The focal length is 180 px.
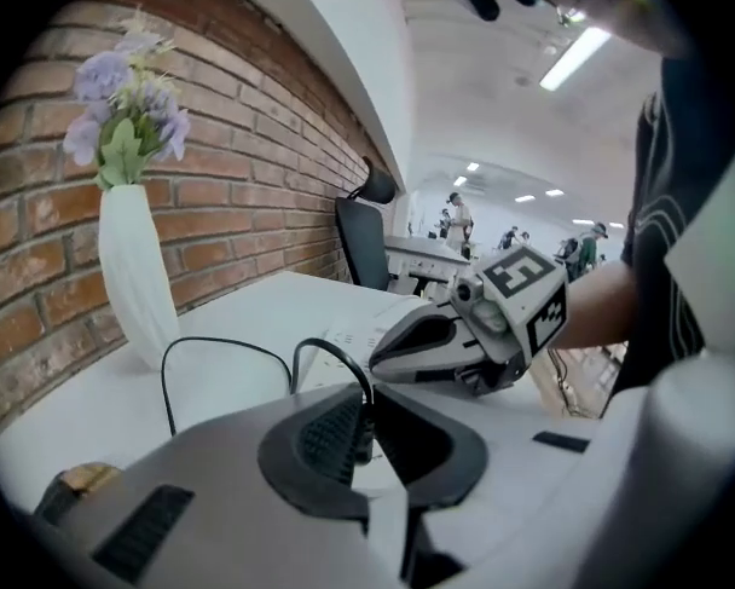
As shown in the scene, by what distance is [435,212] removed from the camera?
149.23 inches

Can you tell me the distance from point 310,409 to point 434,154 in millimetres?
3235

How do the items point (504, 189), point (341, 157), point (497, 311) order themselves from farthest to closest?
point (504, 189) → point (341, 157) → point (497, 311)

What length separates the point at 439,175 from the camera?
3.395 m

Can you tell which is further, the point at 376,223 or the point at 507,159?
the point at 507,159

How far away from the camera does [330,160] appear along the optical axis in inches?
25.23

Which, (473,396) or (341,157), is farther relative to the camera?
(341,157)

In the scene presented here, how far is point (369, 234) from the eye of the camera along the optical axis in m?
0.879

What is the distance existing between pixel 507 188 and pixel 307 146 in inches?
175.25

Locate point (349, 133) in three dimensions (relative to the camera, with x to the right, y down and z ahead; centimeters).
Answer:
(-8.5, -78.4, 71.8)

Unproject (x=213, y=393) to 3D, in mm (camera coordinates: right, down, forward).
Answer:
(-167, 108, 149)

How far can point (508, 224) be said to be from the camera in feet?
11.185

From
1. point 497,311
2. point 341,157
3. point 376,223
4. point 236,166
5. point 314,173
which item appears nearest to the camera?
point 497,311

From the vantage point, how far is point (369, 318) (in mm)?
340

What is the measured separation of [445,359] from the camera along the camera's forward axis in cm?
14.5

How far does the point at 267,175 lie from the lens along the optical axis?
0.383 metres

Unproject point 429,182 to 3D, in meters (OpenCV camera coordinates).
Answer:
(1.366, -2.476, 3.532)

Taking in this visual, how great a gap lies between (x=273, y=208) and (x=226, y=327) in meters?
0.342

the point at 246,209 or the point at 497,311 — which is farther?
the point at 246,209

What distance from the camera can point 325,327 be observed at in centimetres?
30.3

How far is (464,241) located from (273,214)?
131.87 inches

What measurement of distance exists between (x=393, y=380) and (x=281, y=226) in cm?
50.9

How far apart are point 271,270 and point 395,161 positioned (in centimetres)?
135.7
